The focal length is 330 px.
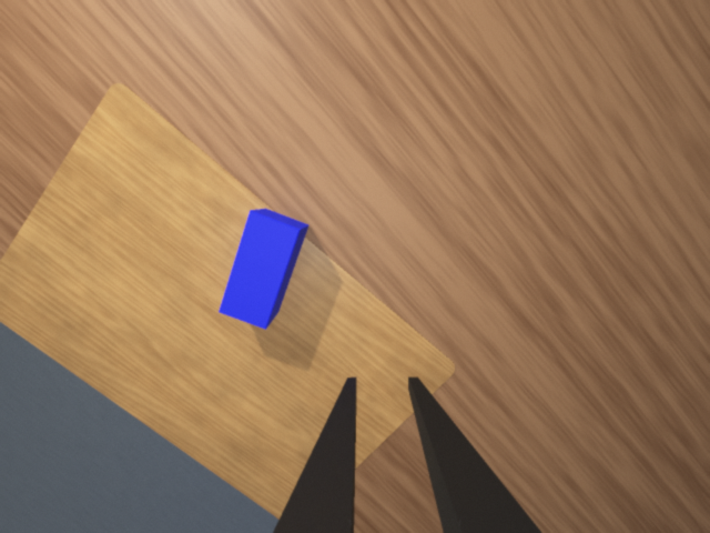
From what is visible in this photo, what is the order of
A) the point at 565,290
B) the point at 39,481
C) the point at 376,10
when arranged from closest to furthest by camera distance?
the point at 376,10, the point at 565,290, the point at 39,481

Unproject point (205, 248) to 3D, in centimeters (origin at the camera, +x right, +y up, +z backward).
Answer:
(-15.4, 1.9, -34.3)

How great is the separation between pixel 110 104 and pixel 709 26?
1.799ft

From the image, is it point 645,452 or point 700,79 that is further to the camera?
point 645,452

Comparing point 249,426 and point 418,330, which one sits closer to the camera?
point 418,330

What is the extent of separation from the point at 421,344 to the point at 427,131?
217 mm

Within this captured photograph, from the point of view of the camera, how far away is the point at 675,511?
395 mm

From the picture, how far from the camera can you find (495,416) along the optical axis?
1.231 feet

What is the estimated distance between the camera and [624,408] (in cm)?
36.9

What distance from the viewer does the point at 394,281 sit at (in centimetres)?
34.6

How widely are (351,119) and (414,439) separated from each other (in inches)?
13.93

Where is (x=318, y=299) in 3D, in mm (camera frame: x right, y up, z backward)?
(-38, -35, -351)

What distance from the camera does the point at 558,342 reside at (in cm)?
35.5

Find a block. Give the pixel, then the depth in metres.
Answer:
[263, 267], 0.294 metres

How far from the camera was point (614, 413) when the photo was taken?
371 millimetres

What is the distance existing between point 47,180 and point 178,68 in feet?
0.58

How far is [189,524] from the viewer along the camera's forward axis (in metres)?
1.24

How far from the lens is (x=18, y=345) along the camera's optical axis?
3.612ft
